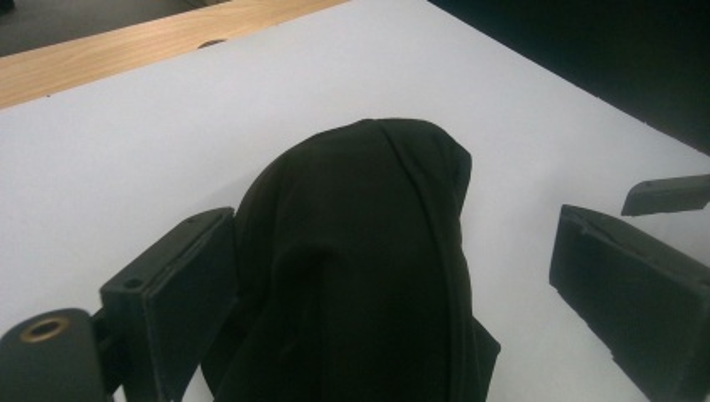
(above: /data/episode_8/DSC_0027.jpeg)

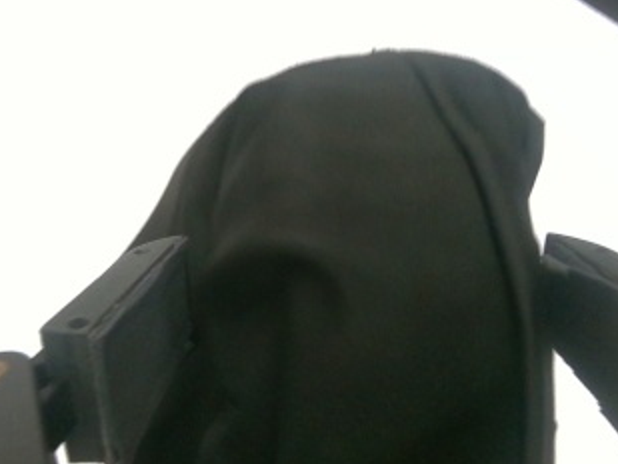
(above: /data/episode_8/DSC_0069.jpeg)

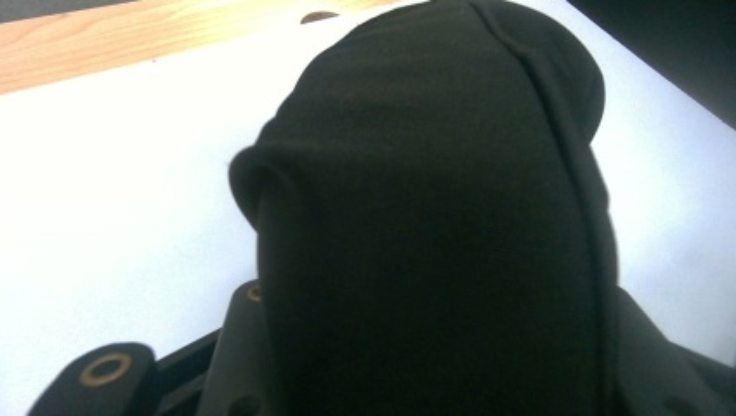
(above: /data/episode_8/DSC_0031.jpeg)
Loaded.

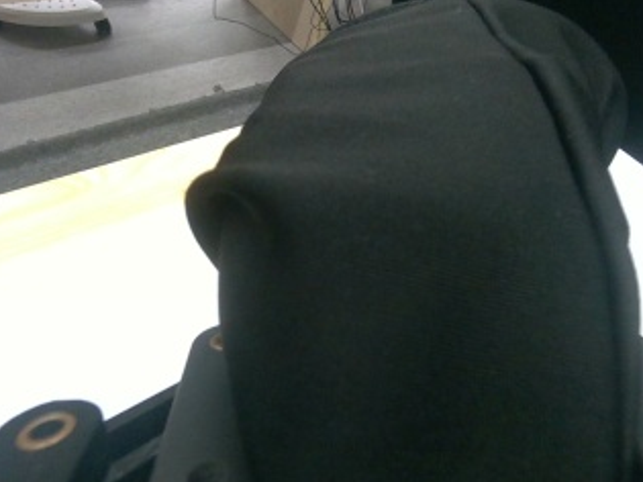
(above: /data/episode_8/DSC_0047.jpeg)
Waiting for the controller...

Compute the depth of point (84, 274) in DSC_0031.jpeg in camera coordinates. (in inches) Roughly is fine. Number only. 7
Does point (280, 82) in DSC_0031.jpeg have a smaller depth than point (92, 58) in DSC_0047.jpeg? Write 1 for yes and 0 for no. 1
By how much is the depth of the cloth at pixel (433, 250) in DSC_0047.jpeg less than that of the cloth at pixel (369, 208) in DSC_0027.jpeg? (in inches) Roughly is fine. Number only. 2
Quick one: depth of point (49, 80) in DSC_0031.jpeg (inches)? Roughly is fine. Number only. 9
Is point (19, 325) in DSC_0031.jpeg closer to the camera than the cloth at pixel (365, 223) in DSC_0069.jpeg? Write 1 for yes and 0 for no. 0
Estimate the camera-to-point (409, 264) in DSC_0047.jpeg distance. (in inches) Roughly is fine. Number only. 2
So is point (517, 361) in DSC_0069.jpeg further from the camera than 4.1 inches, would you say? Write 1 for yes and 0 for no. 0
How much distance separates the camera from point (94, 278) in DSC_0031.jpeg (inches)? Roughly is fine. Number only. 7
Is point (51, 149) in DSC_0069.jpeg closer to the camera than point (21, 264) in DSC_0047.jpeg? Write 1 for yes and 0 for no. 1
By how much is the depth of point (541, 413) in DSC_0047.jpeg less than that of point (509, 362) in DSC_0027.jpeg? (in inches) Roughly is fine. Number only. 5
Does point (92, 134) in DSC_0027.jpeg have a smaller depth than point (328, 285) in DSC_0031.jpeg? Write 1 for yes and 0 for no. 0
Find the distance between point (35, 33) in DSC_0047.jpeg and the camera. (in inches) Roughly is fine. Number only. 61
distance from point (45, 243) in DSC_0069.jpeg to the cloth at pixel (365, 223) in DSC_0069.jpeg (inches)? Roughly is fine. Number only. 5
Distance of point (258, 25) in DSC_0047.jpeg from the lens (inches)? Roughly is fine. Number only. 69
